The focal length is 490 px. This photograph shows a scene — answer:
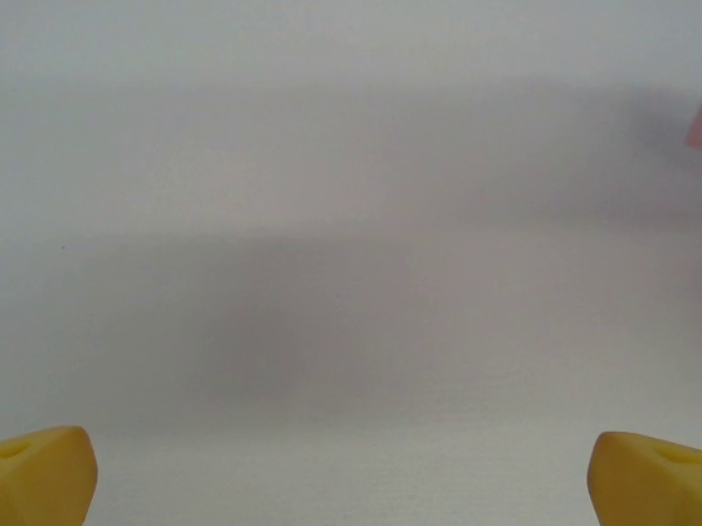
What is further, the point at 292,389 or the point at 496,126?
the point at 496,126

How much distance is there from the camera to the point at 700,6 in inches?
14.34

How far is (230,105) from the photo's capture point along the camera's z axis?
288 mm

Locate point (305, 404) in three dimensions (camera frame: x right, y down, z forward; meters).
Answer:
(-0.022, 0.068, 0.234)

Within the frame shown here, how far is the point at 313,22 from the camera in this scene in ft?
1.043

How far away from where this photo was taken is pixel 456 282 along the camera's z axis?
26.5cm

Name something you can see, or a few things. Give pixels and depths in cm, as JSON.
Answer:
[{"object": "bench", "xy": [321, 223], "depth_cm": 26.8}]

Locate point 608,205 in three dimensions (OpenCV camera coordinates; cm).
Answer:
(15.3, -3.4, 29.4)

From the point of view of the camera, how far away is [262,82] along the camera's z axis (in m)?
0.297

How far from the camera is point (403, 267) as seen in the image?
0.265m

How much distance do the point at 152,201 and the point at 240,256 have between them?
5.6cm

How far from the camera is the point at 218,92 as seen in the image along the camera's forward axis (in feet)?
0.953

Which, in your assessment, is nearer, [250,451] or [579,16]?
[250,451]

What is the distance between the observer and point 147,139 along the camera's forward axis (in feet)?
0.900

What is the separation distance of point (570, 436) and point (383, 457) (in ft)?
0.312

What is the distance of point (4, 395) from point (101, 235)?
8.6cm

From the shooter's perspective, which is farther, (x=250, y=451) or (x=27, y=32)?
(x=27, y=32)

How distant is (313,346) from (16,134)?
20.0 centimetres
